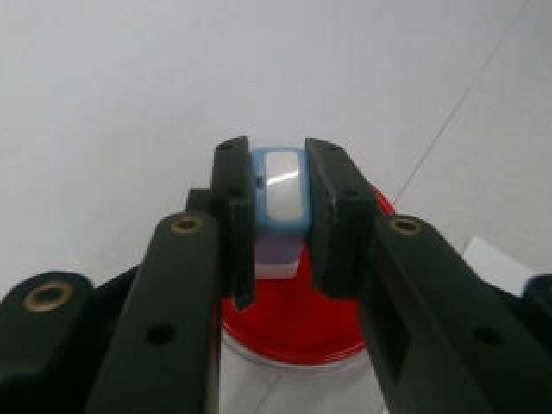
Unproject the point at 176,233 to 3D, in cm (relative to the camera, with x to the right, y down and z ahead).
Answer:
(-2.0, 0.5, 7.4)

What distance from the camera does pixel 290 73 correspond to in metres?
0.187

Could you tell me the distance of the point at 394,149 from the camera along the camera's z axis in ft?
0.559

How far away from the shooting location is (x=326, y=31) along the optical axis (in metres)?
0.200

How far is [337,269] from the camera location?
90 millimetres

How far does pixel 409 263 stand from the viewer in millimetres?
68

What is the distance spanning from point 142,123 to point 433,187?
0.435 ft

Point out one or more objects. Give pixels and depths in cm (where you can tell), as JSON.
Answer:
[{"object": "clear dish", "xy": [299, 325]}, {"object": "glossy white label", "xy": [280, 185], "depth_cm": 10.2}]

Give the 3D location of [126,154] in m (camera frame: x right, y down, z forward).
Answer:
(-0.067, -0.024, 0.163)

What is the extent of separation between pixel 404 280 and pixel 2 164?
0.571ft

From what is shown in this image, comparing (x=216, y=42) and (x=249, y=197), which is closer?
(x=249, y=197)

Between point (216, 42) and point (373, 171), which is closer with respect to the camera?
point (373, 171)

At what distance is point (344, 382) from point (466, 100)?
140 mm

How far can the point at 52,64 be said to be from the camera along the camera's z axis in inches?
7.20

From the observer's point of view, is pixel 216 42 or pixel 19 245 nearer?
pixel 19 245

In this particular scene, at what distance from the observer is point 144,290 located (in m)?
0.059

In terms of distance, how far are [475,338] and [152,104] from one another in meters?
0.164

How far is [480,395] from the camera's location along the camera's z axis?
0.046m
